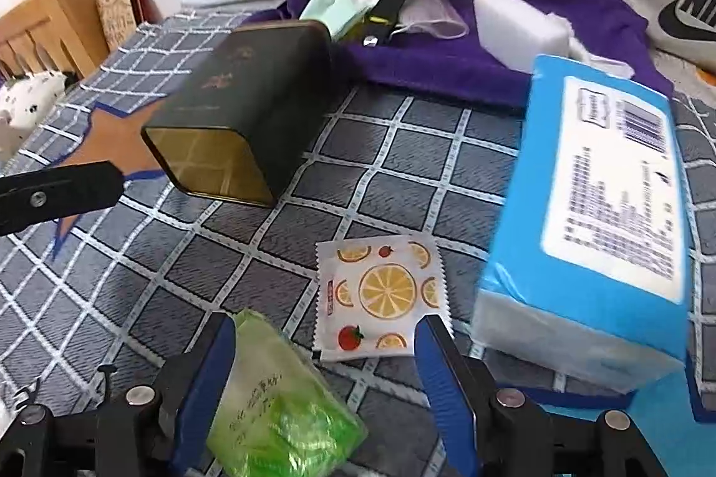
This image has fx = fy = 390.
[request] Where the fruit-print packet near column 380, row 284 currently is, that's where the purple towel near column 415, row 62 should go; what's the move in the camera's left/right, up/down and forward/back directions?
(a) right: 1.3 inches, down: 5.3 inches, back: 2.2 inches
(b) left: 1.3 inches, up: 5.3 inches, back: 2.2 inches
(c) right: 1.3 inches, up: 5.3 inches, back: 2.2 inches
(d) left: 1.3 inches, down: 5.3 inches, back: 2.2 inches
[reply] d
[request] Is the fruit-print packet narrow enough to fit between gripper fingers that open to 5 inches?
(a) Yes
(b) No
[reply] a
